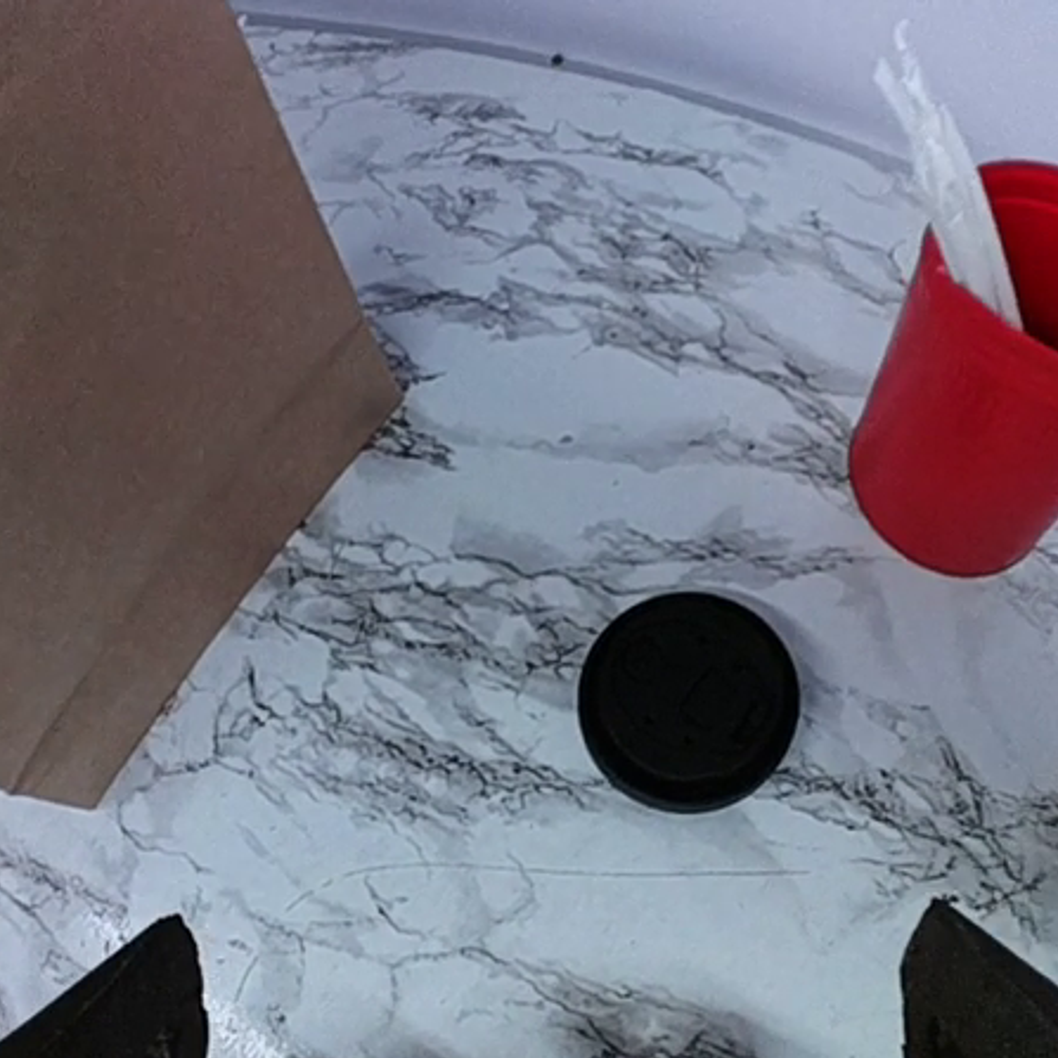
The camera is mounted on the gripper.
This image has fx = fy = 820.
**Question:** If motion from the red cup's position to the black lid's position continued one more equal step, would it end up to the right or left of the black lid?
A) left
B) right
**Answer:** A) left

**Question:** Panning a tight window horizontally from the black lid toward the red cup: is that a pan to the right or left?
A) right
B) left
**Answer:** A) right

